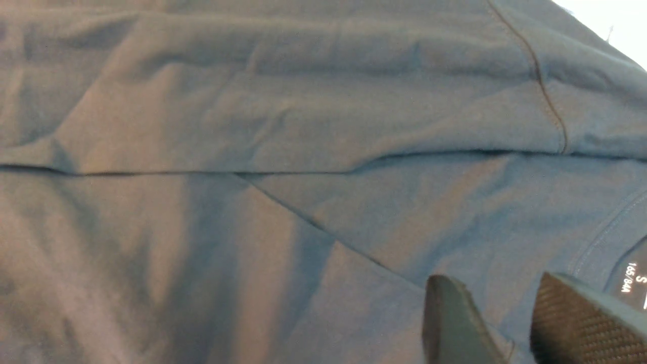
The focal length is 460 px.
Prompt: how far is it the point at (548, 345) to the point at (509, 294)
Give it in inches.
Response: 6.9 in

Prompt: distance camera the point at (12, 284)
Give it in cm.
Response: 23.9 cm

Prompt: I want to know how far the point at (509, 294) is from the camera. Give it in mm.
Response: 267 mm

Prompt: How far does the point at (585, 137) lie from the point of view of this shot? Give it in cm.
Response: 27.6 cm

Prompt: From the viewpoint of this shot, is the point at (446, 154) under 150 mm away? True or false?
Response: false

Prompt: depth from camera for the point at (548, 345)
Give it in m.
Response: 0.103 m

